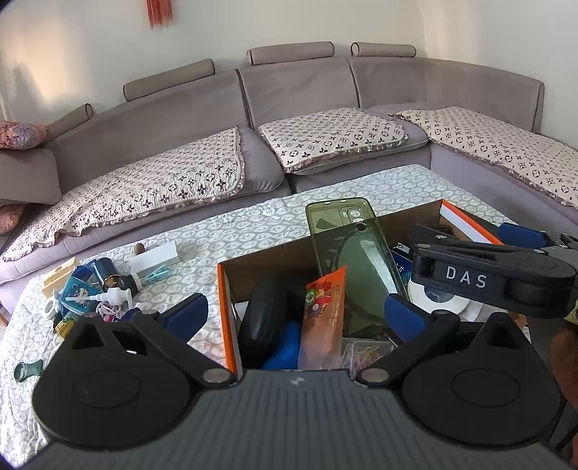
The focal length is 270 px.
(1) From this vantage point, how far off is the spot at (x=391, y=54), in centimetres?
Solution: 162.3 cm
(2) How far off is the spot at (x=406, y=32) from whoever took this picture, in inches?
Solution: 63.6 in
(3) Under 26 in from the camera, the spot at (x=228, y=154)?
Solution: nope
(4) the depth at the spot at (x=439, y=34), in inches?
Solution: 59.8 in
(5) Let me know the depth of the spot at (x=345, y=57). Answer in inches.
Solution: 61.0 in
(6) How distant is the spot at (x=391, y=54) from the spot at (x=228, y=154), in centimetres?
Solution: 154.3 cm
